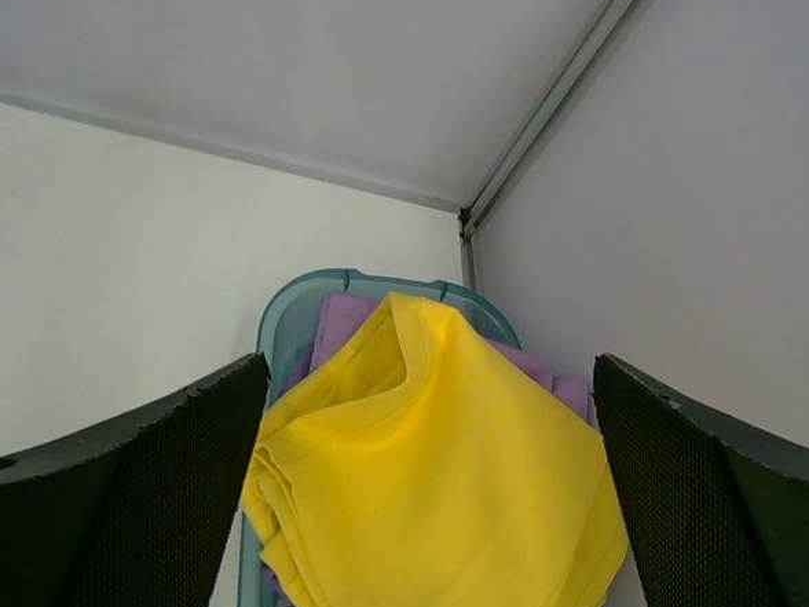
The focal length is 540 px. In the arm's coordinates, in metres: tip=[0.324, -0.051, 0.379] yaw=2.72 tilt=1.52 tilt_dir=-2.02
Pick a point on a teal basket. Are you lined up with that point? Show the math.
Teal basket: at (289, 324)
Spot straight below the gripper: (274, 550)
Gap right in the image ≈ -0.015 m (as if seen from straight overhead; perspective puts the point's pixel right of the landing spot)
Gap up in the image ≈ 0.185 m
Image right, in the arm's axes = (cos(yaw), sin(yaw)) = (cos(2.72), sin(2.72)) = (-0.912, 0.409)
Image up, in the arm's axes = (-sin(yaw), cos(yaw)) = (-0.409, -0.912)
Move = gap right × image right + gap up × image up = -0.015 × (-0.912, 0.409) + 0.185 × (-0.409, -0.912) = (-0.062, -0.175) m
New position = tip + move = (0.324, -0.051) + (-0.062, -0.175) = (0.262, -0.226) m
Distance to move = √((-0.062)² + (-0.175)²) = 0.186 m
Lined up (within 0.02 m)? 0.186 ≥ 0.02, so no
